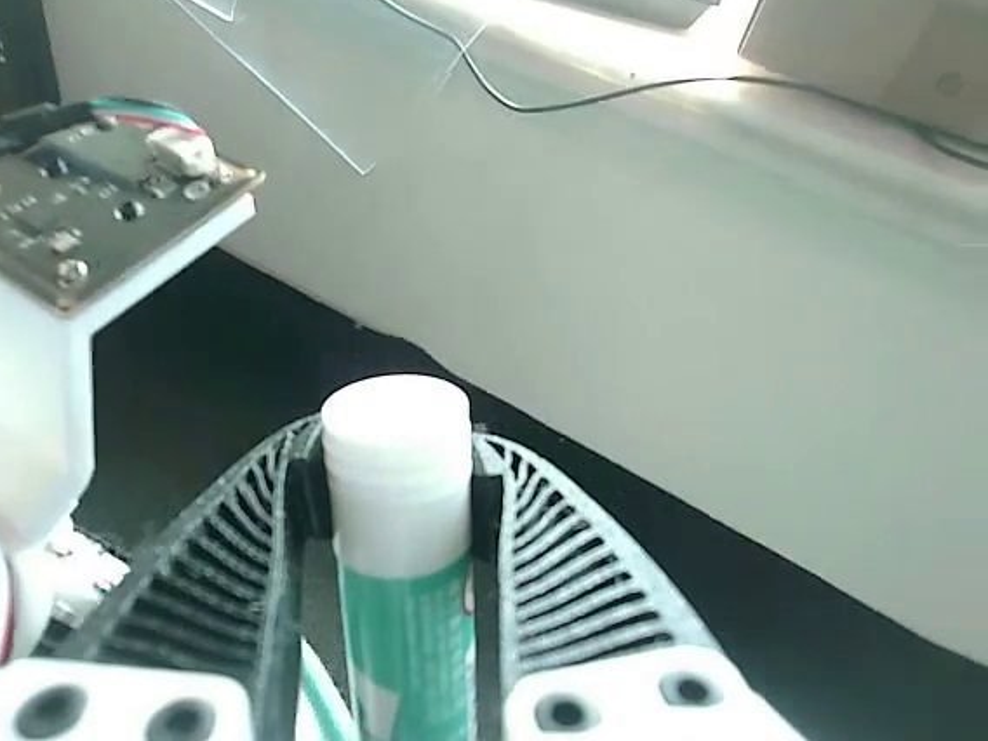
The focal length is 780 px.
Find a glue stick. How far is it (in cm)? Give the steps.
Pixel: (399, 461)
Edge pixels: (338, 562), (469, 556)
Apparent size = sqrt((469 - 338)**2 + (562 - 556)**2) = 131 px
True size ~ 2.1 cm
Depth = focal length * true size / apparent size = 780 * 2.1 / 131 = 12.5 cm
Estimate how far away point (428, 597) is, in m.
0.124
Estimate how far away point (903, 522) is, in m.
0.427
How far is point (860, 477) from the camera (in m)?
0.426
